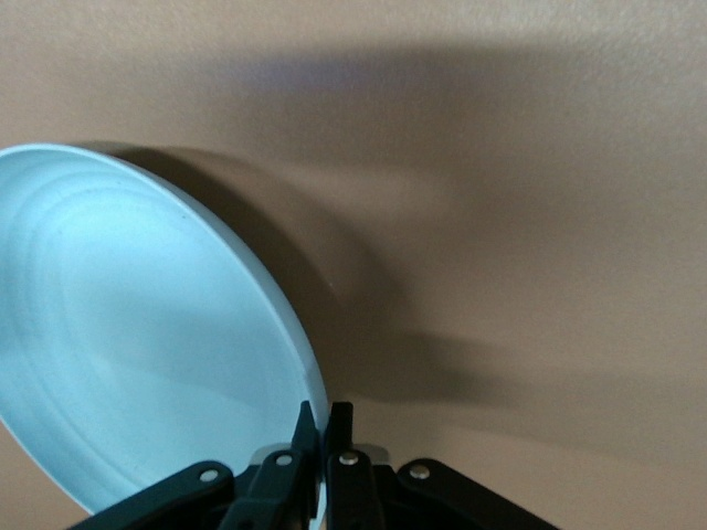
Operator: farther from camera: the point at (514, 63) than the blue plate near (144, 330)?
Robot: No.
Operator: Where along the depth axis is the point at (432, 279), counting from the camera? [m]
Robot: 0.150
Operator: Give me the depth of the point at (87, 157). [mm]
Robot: 152
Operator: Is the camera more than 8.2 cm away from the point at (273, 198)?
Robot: Yes.
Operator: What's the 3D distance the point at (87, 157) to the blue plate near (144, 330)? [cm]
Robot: 7.6
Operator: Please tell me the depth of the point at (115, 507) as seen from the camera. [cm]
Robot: 9.8
